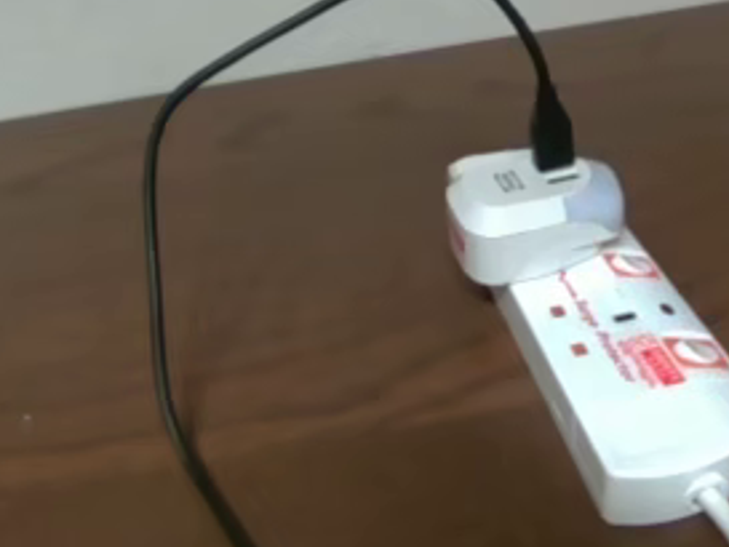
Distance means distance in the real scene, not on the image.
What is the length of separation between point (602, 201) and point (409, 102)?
232 mm

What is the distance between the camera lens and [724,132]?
476mm

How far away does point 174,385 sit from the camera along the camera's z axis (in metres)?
0.365

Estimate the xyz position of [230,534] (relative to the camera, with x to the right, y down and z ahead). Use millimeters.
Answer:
(-45, 87, 300)

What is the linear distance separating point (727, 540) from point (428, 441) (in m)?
0.103

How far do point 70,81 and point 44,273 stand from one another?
0.662 feet

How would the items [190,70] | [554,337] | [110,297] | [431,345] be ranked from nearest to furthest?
1. [554,337]
2. [431,345]
3. [110,297]
4. [190,70]

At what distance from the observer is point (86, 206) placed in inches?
19.38

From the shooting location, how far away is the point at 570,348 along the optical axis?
0.320 m

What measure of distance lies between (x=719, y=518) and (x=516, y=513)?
0.063 metres

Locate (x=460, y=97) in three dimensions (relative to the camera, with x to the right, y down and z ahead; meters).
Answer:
(0.062, -0.113, 0.548)

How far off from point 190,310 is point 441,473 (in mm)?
152

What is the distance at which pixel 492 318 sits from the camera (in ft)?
1.225

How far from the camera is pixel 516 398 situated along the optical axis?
1.098 ft

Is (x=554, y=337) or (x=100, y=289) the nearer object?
(x=554, y=337)

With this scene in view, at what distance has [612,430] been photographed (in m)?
0.285

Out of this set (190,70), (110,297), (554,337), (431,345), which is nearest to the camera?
(554,337)

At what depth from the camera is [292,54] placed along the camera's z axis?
0.608 m

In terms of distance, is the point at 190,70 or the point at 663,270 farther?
the point at 190,70

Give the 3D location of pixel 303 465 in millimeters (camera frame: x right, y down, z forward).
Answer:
(-22, 69, 322)

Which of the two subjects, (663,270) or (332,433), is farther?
(663,270)

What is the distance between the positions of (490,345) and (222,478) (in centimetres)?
11.8

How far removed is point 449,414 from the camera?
332mm
